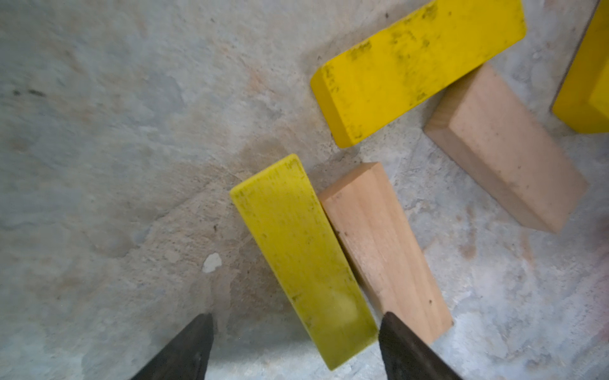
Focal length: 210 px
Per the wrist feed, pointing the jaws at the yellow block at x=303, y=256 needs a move up.
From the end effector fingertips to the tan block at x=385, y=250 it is two inches.
